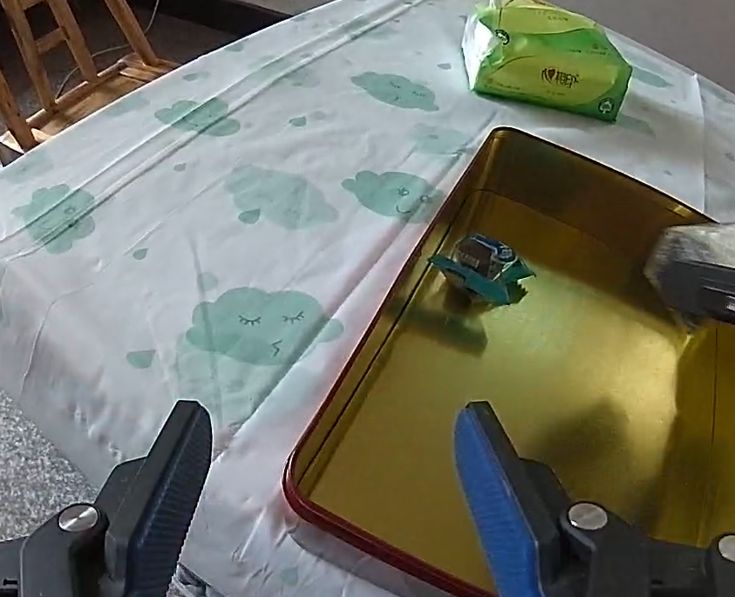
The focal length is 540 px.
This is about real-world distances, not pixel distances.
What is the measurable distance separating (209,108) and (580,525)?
360 mm

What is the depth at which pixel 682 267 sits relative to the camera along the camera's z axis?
17.3 centimetres

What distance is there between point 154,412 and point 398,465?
10.3 centimetres

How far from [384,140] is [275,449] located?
22.5 centimetres

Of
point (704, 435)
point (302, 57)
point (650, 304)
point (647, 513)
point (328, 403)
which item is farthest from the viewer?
point (302, 57)

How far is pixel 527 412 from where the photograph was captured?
234 mm

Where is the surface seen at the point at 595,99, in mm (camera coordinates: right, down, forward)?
(193, -163, 398)

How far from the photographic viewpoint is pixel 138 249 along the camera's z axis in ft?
0.874

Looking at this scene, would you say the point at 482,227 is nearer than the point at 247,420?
No

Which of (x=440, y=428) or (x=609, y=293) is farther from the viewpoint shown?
(x=609, y=293)

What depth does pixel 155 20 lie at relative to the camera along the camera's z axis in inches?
72.19

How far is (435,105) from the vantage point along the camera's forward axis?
391 mm

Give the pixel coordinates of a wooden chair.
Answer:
(51, 33)

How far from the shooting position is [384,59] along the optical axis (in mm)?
431

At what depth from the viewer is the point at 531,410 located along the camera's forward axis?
23.5 cm

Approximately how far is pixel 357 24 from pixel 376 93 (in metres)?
0.141

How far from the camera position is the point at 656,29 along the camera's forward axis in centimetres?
104.0

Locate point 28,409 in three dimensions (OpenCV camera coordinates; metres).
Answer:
(-0.175, 0.060, 0.236)
